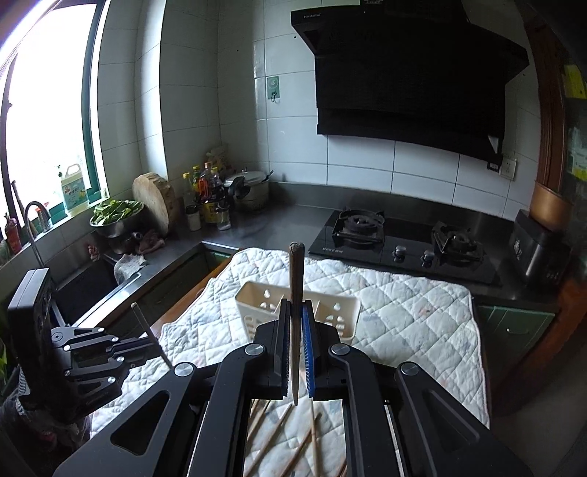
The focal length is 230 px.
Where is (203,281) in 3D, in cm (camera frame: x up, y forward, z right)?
(-9.5, 63.9, -27.0)

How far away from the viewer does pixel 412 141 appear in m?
0.799

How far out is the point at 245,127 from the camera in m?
1.133

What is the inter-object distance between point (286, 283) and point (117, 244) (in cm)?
80.8

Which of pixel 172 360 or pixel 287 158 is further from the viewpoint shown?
pixel 287 158

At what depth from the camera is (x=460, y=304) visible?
0.474 m

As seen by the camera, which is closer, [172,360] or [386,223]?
[172,360]

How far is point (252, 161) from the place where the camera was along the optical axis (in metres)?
1.225

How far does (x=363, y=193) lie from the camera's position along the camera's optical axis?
41.59 inches

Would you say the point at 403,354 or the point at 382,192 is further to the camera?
the point at 382,192

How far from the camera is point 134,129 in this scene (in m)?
0.875

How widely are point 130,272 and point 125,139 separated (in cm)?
74.4

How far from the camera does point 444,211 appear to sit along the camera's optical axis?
91.5cm

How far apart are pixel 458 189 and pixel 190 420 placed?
1.214 meters

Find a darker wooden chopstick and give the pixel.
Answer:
(295,279)

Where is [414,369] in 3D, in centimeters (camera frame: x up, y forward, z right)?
(-4.0, 6.0, 4.1)

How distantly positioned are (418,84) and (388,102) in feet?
0.568

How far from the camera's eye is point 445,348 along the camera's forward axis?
0.375 metres
